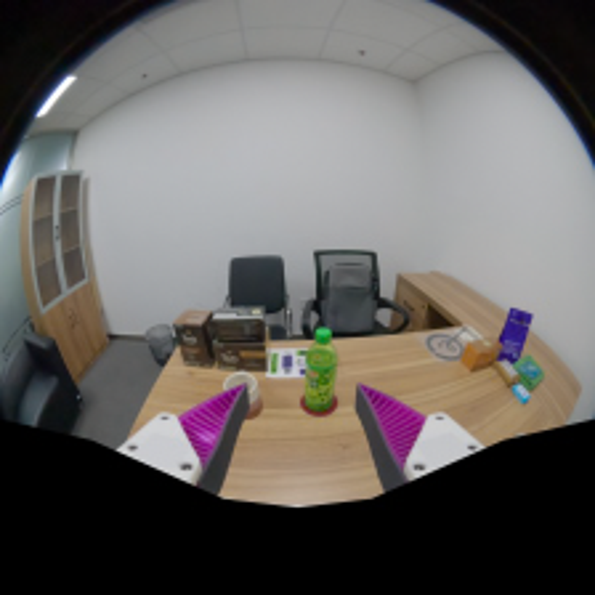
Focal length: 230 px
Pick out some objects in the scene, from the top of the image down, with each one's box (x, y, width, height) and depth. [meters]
- black chair: [303, 250, 106, 87], 1.324 m
- black chair: [226, 255, 66, 85], 1.532 m
- wooden cabinet: [390, 276, 67, 56], 1.169 m
- dark brown box: [210, 305, 56, 38], 0.566 m
- dark brown box: [173, 311, 42, 56], 0.590 m
- gray trash bin: [146, 324, 29, 43], 1.641 m
- green plastic bottle: [305, 327, 32, 85], 0.431 m
- orange box: [460, 337, 42, 35], 0.519 m
- dark brown box: [212, 340, 54, 32], 0.599 m
- white cup: [223, 372, 40, 48], 0.499 m

